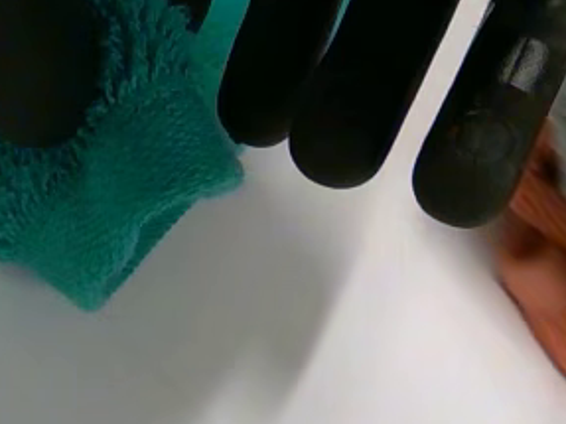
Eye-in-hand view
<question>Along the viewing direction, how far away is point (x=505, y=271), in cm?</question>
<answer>The range from the camera to point (x=505, y=271) is 23.4 cm.</answer>
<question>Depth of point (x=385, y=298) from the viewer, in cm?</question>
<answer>Point (x=385, y=298) sits 19.7 cm from the camera.</answer>
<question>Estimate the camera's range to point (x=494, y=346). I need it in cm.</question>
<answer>The distance between the lens and point (x=494, y=346) is 21.7 cm.</answer>
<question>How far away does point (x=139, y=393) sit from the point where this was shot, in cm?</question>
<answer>Looking through the camera, point (x=139, y=393) is about 13.5 cm away.</answer>
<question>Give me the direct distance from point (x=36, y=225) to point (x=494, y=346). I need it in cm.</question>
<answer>The Euclidean distance from point (x=36, y=225) to point (x=494, y=346) measures 13.7 cm.</answer>
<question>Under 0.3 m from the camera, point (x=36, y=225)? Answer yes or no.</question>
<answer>yes</answer>
